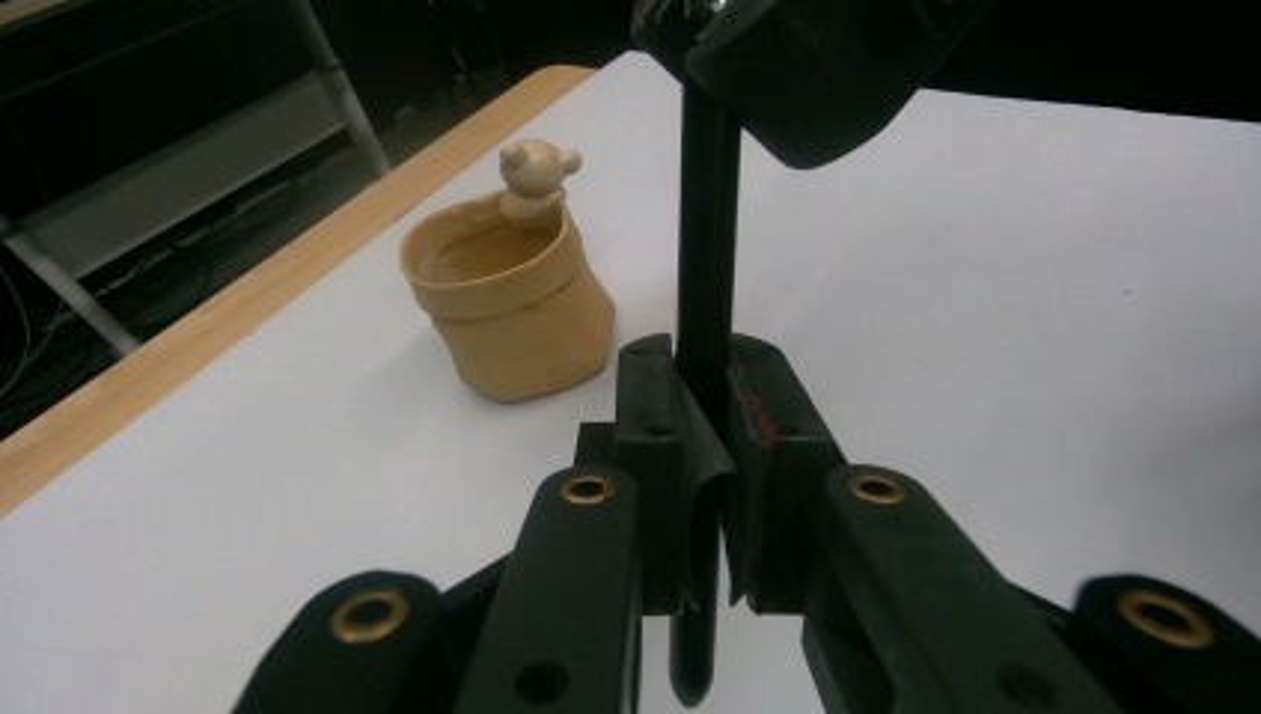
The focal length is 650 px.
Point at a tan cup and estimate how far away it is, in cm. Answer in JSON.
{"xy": [510, 293], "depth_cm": 26.3}
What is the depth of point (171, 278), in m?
1.78
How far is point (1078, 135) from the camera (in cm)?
38.9
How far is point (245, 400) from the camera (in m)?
0.35
